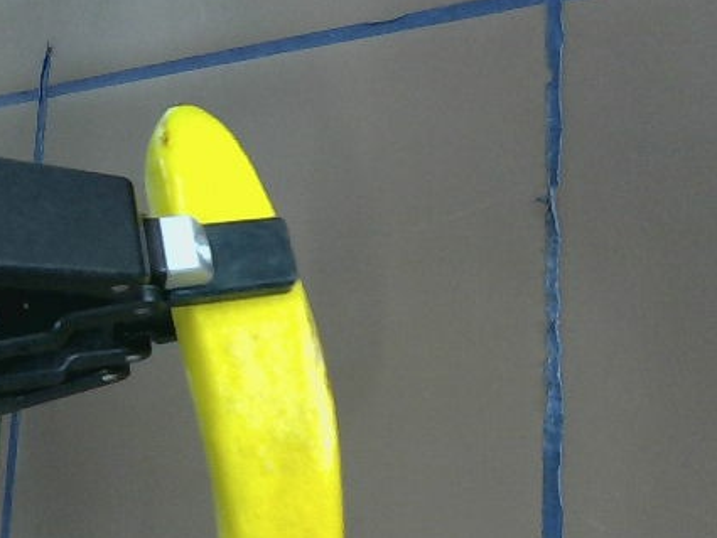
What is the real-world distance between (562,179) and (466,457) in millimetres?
152

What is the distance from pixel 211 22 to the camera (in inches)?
20.83

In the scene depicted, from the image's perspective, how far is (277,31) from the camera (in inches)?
19.72

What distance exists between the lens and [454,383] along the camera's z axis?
0.421 meters

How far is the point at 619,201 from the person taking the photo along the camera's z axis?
39.0cm

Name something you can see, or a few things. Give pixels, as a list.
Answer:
- held banana (264,422)

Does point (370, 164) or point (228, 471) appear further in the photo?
point (370, 164)

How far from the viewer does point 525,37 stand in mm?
420

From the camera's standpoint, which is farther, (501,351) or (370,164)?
(370,164)

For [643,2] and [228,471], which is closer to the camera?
[228,471]

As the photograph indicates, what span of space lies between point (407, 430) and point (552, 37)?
224 millimetres

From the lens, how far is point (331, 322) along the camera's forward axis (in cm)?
46.0

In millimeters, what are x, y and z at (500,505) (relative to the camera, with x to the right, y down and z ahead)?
(71, 119, 404)

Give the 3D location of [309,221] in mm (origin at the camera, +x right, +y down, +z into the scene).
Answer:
(-30, -29, 475)

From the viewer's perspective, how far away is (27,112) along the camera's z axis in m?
0.615

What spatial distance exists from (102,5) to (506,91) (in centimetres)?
34.0

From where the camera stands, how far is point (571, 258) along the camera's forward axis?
0.398 metres

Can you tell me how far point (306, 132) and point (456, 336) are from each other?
16.0 centimetres
